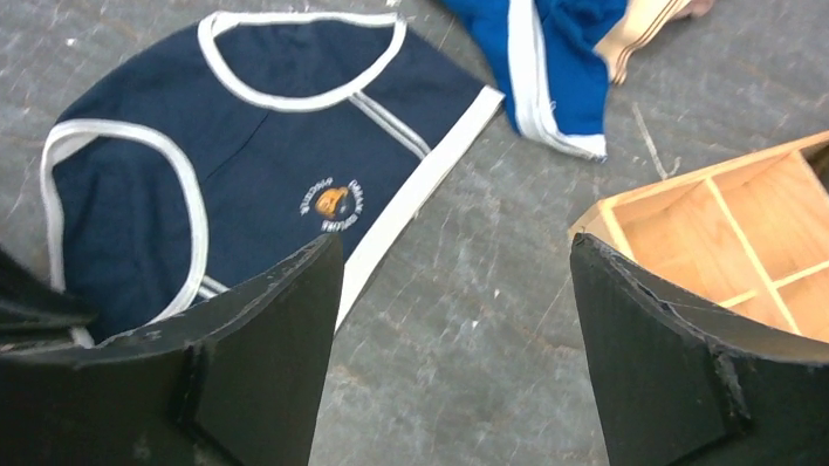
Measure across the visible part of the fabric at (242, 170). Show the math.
Physical span ≈ 25.9 cm
Edges: (41, 183), (459, 157)
Span in the image = √((459 - 41)² + (183 - 157)²) = 419 px
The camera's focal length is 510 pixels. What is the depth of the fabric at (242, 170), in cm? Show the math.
Depth = focal length · physical span / span in the image = 510 · 25.9 / 419 = 31.5 cm
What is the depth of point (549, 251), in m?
0.34
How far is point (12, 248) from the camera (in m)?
0.29
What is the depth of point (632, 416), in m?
0.10
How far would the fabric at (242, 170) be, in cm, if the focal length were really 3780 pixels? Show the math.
Depth = focal length · physical span / span in the image = 3780 · 25.9 / 419 = 233.7 cm
